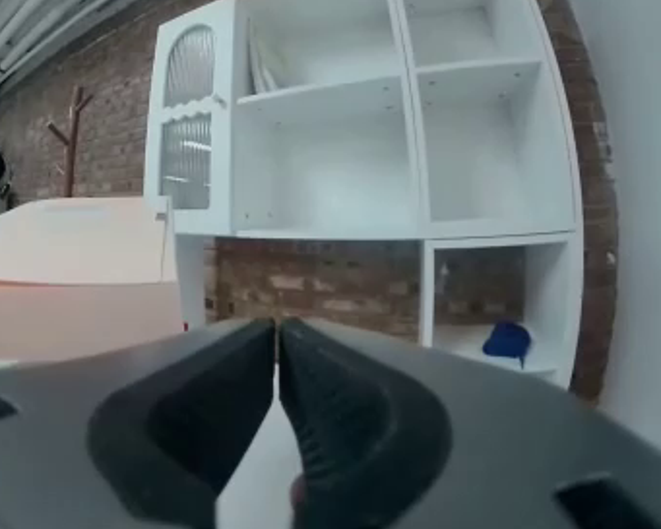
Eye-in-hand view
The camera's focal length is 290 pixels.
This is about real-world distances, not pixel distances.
the point at [94, 86] → the point at [297, 22] length: 137 centimetres
the point at [297, 22] vs the point at [94, 86] farther: The point at [94, 86]
line length the point at [506, 204] to the point at [462, 200]: 12 centimetres
the point at [402, 128]–the point at [280, 0] distance: 49 centimetres
the point at [402, 128] z distance from camera: 74 centimetres
the point at [512, 103] depth: 63 centimetres
